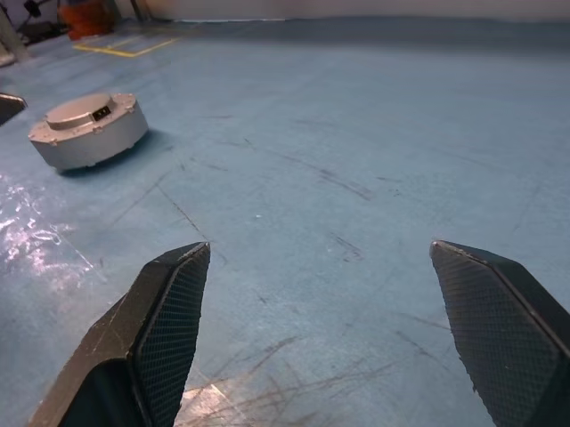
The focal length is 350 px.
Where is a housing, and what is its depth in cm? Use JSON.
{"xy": [90, 132], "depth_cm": 28.0}
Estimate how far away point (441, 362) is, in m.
0.13
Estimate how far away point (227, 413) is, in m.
0.13
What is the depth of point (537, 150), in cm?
21.5
